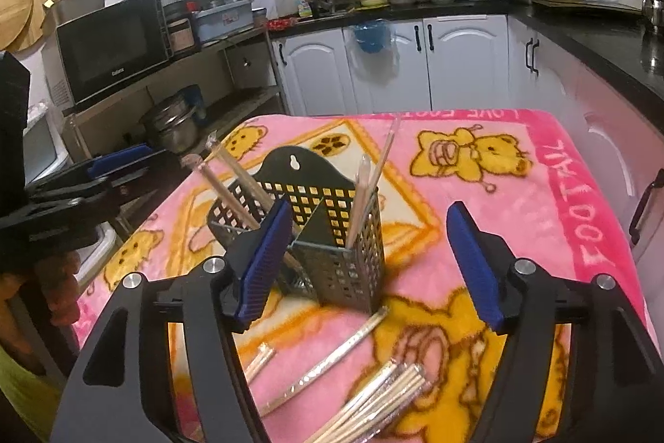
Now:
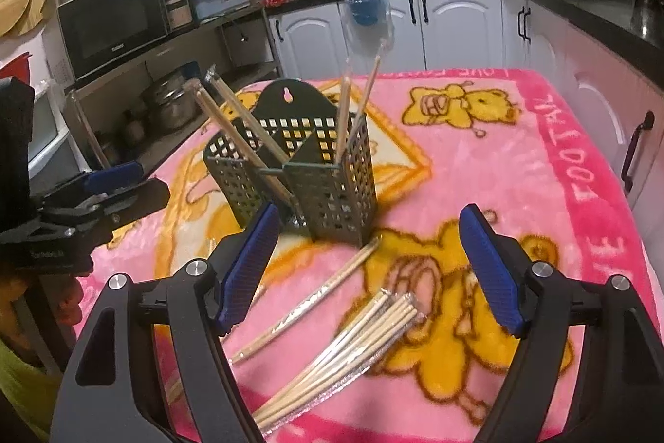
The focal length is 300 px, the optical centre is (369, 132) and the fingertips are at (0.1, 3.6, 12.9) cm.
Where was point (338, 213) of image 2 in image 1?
[346, 278]
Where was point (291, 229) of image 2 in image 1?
[298, 292]
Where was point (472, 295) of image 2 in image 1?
[478, 364]
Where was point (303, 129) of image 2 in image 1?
[310, 197]
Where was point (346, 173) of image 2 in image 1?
[357, 255]
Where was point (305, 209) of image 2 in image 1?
[311, 273]
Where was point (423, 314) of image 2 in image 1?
[430, 382]
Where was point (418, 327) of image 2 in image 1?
[426, 395]
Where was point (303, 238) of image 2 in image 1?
[311, 302]
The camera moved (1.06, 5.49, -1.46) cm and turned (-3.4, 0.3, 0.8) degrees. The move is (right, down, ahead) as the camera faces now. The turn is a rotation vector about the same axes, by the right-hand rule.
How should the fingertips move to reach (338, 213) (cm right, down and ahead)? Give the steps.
Match in image 1: (346, 278)
Lens distortion: too large to triangulate
Estimated depth ≈ 28.6 cm
Right of the camera ≈ -3.0 cm
Down from the camera ≈ 8.0 cm
From the fingertips = (right, down, depth) − fingertips = (-3.0, 8.0, 28.6) − (0.1, 3.6, 12.9) = (-3.1, 4.4, 15.7) cm
Between the fingers? no
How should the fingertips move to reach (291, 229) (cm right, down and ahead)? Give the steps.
Match in image 1: (298, 292)
Lens distortion: too large to triangulate
Estimated depth ≈ 32.7 cm
Right of the camera ≈ -9.0 cm
Down from the camera ≈ 11.4 cm
From the fingertips = (right, down, depth) − fingertips = (-9.0, 11.4, 32.7) − (0.1, 3.6, 12.9) = (-9.1, 7.8, 19.8) cm
Between the fingers? no
